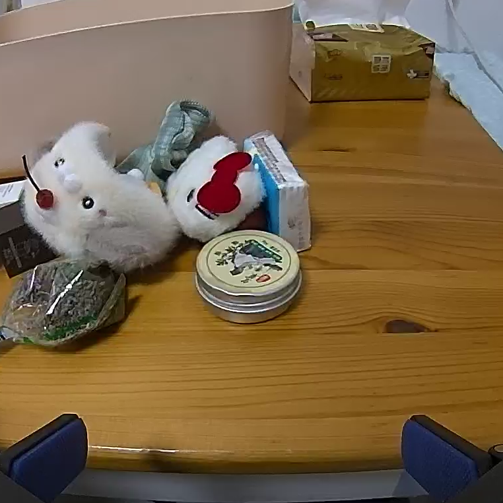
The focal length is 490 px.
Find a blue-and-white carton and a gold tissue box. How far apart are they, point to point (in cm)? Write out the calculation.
Blue-and-white carton: at (282, 187), depth ≈ 25.2 cm
Gold tissue box: at (364, 63), depth ≈ 42.6 cm
Difference in the image plane ≈ 19.6 cm
Depth difference = 42.6 − 25.2 = 17.4 cm
Distance = √(difference in the image plane² + depth difference²) = √(19.6² + 17.4²) = 26.2 cm
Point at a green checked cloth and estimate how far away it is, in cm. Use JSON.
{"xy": [176, 138], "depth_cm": 27.6}
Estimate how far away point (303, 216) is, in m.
0.269
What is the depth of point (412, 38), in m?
0.433
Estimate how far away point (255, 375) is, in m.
0.224
